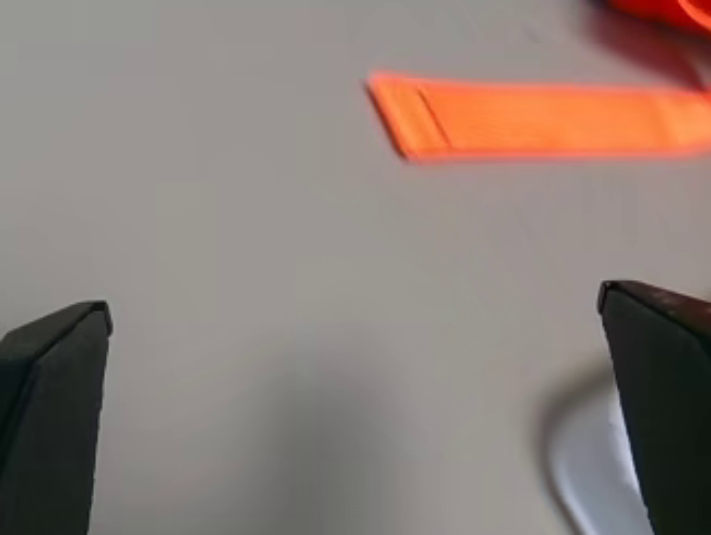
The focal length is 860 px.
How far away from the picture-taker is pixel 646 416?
111 mm

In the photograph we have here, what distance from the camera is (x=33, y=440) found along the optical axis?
3.55 inches

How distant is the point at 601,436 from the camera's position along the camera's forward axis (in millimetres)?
213

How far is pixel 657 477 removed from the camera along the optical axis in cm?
10.6

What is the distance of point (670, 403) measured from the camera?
104 mm

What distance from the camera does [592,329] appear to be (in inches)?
9.27

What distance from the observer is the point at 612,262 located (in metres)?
0.255

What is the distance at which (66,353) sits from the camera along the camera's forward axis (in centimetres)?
10.4

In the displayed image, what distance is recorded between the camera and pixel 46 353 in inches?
3.92
